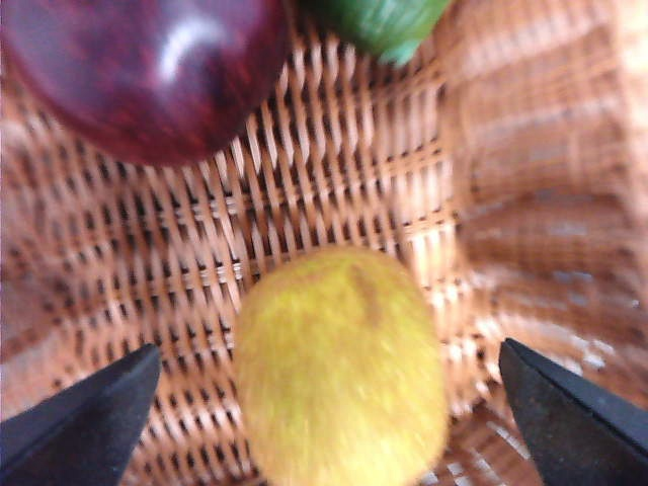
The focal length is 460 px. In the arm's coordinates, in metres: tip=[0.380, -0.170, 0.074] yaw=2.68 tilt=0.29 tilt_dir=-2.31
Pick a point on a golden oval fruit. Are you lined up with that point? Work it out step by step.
Golden oval fruit: pixel (338, 370)
Going straight down, the gripper lands at: (335, 353)
Error right in the image ≈ 0.000 m
Error up in the image ≈ 0.000 m
Image right, in the arm's axes = (cos(yaw), sin(yaw)) = (cos(2.68), sin(2.68)) = (-0.895, 0.445)
Image up, in the arm's axes = (-sin(yaw), cos(yaw)) = (-0.445, -0.895)
Move = error right * image right + error up * image up = 0.000 * (-0.895, 0.445) + 0.000 * (-0.445, -0.895) = (0.000, 0.000) m
New position = tip + move = (0.380, -0.170) + (0.000, 0.000) = (0.380, -0.170) m
Distance to move = sqrt(0.000^2 + 0.000^2) = 0.000 m
Lined up (within 0.02 m)? 0.000 < 0.02, so yes
